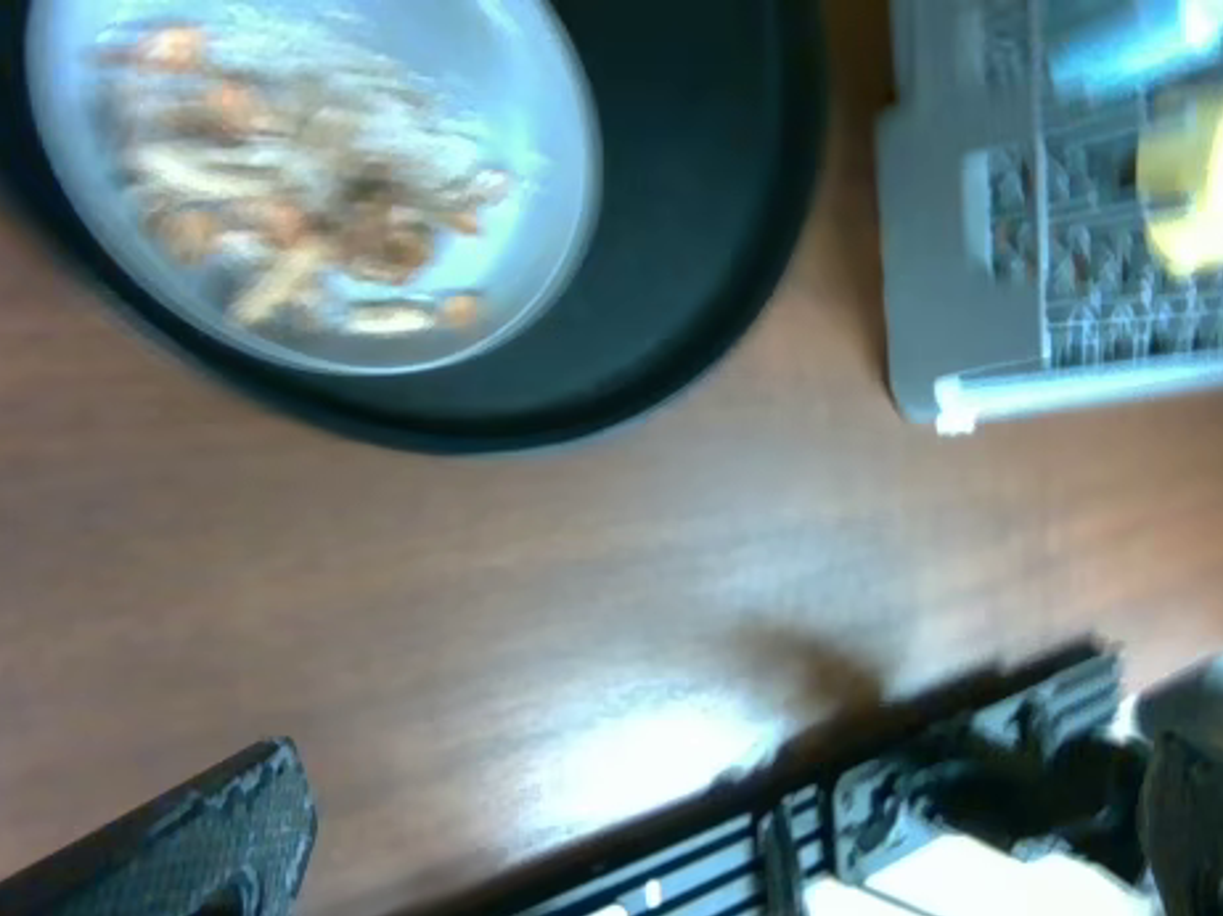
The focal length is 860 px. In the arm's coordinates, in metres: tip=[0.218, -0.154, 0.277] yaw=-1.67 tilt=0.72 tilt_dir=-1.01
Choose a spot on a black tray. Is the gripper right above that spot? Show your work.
Black tray: pixel (705, 67)
Going straight down, the gripper lands at: (308, 532)
Error right in the picture: about 0.180 m
Error up in the picture: about 0.222 m
Picture right, in the arm's axes = (cos(yaw), sin(yaw)) = (cos(-1.67), sin(-1.67)) = (-0.099, -0.995)
Picture up, in the arm's axes = (-sin(yaw), cos(yaw)) = (0.995, -0.099)
Move = error right * picture right + error up * picture up = 0.180 * (-0.099, -0.995) + 0.222 * (0.995, -0.099) = (0.203, -0.201) m
Target = tip + move = (0.218, -0.154) + (0.203, -0.201) = (0.421, -0.355) m
Length of the move = sqrt(0.203^2 + (-0.201)^2) = 0.286 m
Lined up (within 0.02 m)? 0.286 >= 0.02, so no
